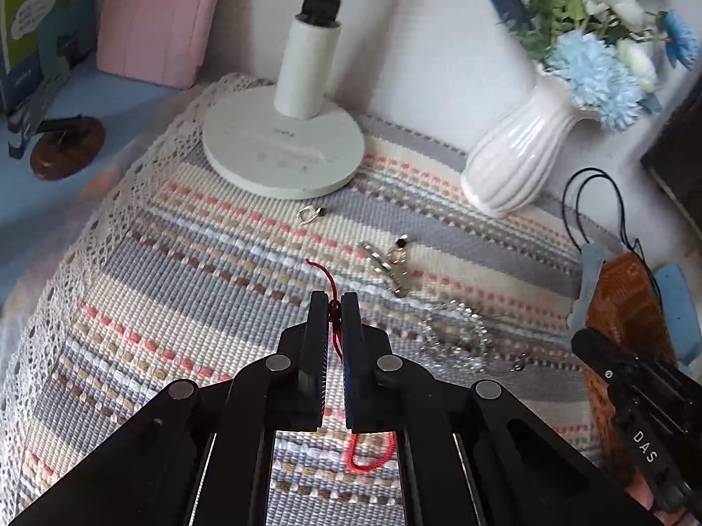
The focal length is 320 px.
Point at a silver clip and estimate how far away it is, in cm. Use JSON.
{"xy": [395, 277], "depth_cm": 24.5}
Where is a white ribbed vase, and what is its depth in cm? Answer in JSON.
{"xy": [509, 166], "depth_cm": 26.7}
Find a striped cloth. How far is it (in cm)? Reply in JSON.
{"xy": [200, 284], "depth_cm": 19.9}
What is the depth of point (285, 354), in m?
0.08
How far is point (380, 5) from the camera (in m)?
0.28
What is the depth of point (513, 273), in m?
0.28
